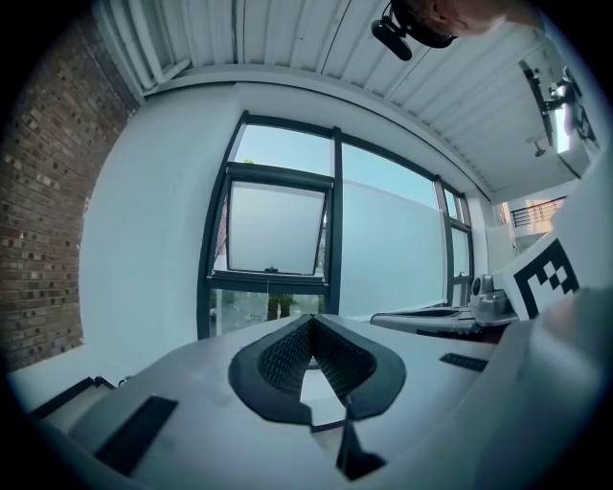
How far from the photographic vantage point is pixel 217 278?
2.751ft

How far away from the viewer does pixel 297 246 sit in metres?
1.28

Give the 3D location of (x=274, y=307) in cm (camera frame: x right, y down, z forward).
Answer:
(-26.8, 48.4, 102.4)

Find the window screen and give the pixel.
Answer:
(273,231)

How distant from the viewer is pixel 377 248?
4.003 ft

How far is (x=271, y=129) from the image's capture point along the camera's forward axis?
1148 millimetres

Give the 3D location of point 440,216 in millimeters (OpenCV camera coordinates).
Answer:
(1788, -372, 1581)

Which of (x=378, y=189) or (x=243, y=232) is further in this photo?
(x=378, y=189)

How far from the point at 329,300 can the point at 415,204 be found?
1.48 m

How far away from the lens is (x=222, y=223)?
103.2 centimetres

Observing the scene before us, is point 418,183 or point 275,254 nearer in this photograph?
point 275,254

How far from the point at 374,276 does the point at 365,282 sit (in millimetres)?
106

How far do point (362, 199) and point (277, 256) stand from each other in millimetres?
927

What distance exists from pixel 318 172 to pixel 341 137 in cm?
49.9

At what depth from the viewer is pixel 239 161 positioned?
1031 mm

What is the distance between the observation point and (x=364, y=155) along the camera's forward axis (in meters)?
1.36

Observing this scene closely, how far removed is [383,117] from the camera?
1.09m

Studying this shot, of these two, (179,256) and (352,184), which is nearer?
(179,256)
